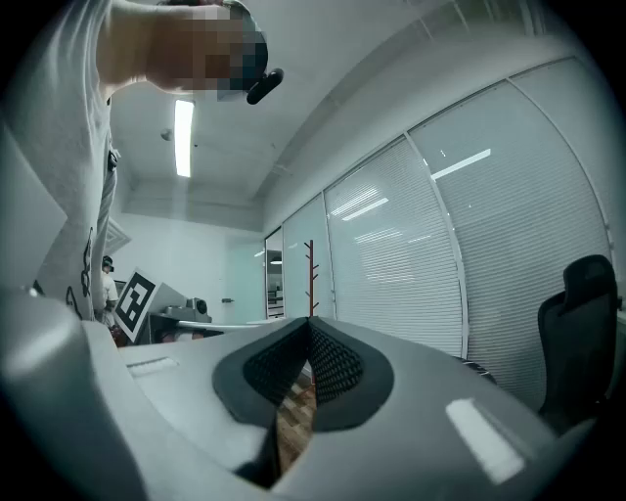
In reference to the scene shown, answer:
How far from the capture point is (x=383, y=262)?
1.080m

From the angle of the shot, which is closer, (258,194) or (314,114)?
(314,114)

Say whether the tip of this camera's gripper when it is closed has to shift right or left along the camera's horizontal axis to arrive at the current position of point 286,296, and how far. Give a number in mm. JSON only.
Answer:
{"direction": "left", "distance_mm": 406}

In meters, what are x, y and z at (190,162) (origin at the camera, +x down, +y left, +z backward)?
(-1.080, 1.555, -1.405)

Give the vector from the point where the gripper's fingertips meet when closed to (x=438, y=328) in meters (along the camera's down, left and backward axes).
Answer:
(0.455, -0.801, -0.586)

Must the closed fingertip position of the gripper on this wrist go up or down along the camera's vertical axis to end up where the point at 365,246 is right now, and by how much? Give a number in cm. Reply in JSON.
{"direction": "up", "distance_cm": 6.7}

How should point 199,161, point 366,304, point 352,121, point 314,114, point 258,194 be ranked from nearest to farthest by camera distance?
point 366,304
point 352,121
point 314,114
point 199,161
point 258,194

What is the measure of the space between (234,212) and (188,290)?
1.883 m

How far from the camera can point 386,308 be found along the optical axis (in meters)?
1.008

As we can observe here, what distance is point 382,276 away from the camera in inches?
42.27

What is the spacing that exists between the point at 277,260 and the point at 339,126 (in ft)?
9.282

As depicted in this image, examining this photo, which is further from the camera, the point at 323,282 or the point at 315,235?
the point at 315,235

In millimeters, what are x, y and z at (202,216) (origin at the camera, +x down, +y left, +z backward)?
(-653, 2310, -2669)

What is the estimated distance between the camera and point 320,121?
1.802 m

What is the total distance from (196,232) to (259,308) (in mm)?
2067

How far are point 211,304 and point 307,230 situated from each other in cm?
235.0

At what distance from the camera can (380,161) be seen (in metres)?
1.147

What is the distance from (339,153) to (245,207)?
2560 mm

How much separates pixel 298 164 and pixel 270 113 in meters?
0.914

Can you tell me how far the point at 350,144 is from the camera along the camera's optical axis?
1399mm

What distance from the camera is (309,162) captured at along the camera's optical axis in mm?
2019

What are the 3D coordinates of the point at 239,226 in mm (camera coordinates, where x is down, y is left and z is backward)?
(-472, 1634, -3078)

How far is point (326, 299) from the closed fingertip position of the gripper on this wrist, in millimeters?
1506

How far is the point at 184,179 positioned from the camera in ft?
7.982

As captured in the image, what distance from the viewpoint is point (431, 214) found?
0.814 meters

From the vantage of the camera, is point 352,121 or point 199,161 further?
point 199,161

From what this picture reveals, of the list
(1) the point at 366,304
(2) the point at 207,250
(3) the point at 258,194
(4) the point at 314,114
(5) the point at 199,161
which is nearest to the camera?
(1) the point at 366,304
